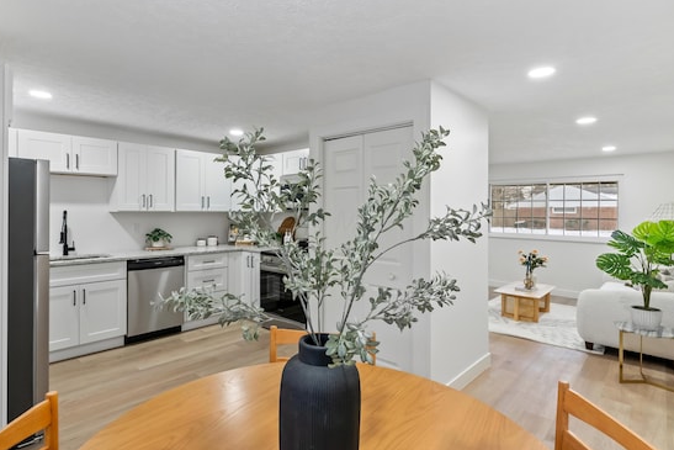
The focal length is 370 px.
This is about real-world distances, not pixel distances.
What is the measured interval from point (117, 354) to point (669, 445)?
4396 mm

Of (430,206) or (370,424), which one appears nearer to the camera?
(370,424)

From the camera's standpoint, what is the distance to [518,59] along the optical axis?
7.88ft

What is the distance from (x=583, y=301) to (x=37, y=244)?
4.81 m

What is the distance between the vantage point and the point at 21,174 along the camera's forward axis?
2144 millimetres

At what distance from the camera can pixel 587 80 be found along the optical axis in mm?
2808

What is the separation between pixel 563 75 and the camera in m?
2.69

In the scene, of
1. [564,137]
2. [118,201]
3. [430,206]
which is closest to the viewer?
[430,206]

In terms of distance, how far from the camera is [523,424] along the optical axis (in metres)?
2.62

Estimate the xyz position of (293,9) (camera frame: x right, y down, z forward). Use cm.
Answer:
(-21, -105, 179)

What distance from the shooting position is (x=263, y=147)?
5.53 m

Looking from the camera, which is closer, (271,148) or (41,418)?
(41,418)

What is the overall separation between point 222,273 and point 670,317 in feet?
15.2

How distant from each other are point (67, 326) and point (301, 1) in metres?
3.54

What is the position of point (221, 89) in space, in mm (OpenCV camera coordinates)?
(-935, -1089, 2929)

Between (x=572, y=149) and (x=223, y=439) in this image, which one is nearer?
(x=223, y=439)

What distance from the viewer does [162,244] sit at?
4622mm

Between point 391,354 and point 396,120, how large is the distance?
6.07 feet

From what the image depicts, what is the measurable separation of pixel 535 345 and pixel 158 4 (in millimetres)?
4558

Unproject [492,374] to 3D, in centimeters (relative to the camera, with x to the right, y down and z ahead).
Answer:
(138, 133, 343)

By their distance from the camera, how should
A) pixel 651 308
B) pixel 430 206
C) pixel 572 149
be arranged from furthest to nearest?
pixel 572 149 → pixel 651 308 → pixel 430 206

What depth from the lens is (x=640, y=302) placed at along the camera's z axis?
376 cm

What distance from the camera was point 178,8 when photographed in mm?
1753
